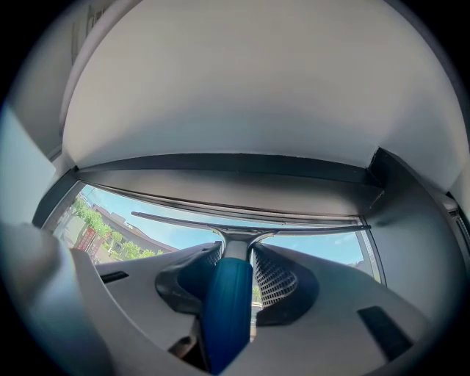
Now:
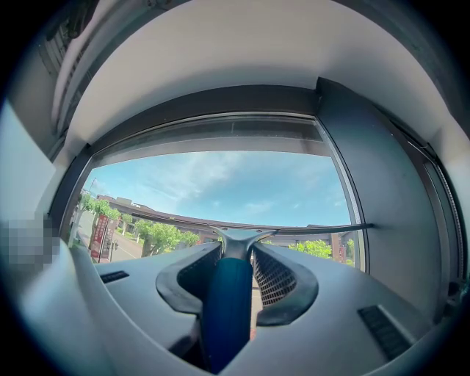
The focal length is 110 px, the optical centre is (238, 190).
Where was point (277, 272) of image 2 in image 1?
on the gripper
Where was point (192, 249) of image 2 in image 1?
on the gripper
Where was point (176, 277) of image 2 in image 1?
on the gripper
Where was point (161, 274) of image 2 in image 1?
on the gripper
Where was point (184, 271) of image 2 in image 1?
on the gripper
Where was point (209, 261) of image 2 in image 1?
on the gripper
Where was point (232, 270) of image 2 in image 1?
on the gripper
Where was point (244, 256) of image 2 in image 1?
on the gripper
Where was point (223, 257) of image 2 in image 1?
on the gripper
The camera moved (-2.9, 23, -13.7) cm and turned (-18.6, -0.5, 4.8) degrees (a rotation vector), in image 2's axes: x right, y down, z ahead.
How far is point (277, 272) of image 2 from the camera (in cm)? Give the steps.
Match in image 1: it moves with the camera, so can't triangulate
Estimated depth ≈ 6.6 cm
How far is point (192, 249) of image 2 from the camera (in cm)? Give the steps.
Match in image 1: it moves with the camera, so can't triangulate
Estimated depth ≈ 7.9 cm
